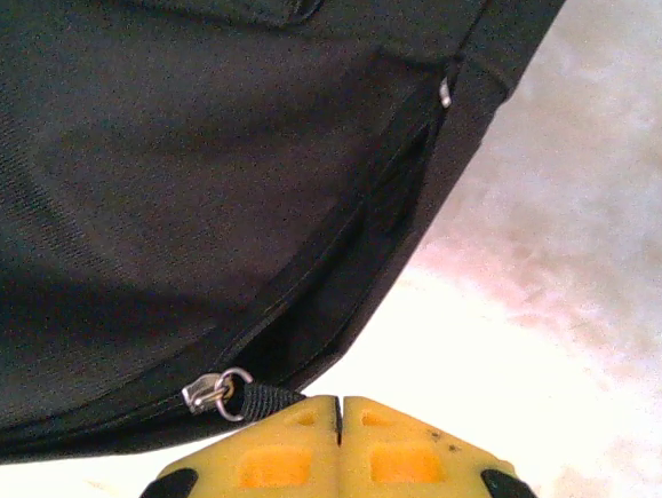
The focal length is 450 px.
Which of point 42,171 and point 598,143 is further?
point 598,143

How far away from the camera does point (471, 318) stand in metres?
0.23

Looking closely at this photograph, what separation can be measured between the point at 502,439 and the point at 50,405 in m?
0.20

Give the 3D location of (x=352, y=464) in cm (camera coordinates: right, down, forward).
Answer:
(0.3, 3.1, 6.5)

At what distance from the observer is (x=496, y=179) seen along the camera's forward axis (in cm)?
22.8

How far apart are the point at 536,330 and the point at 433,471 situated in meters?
0.18

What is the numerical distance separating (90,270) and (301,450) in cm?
12.3

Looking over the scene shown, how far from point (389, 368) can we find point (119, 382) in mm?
125

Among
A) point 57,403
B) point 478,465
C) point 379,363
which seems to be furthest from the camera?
point 379,363

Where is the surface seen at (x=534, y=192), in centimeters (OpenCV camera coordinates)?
(10.4, -2.9, 22.8)

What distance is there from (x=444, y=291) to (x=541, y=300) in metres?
0.05

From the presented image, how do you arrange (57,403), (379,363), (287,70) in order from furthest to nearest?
(379,363) → (287,70) → (57,403)

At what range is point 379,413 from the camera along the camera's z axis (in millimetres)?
81

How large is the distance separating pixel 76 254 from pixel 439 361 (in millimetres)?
168

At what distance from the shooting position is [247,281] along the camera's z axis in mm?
178

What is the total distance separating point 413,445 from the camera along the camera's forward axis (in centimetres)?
7.0

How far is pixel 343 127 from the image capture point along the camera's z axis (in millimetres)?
187

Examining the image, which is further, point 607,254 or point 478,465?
point 607,254

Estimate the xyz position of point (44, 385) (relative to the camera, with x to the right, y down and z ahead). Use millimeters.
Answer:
(-96, 45, 150)

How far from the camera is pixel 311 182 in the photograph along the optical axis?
18.5 centimetres

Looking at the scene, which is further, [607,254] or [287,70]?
[607,254]

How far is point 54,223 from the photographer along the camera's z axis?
15.4cm

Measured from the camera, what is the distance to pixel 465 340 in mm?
226
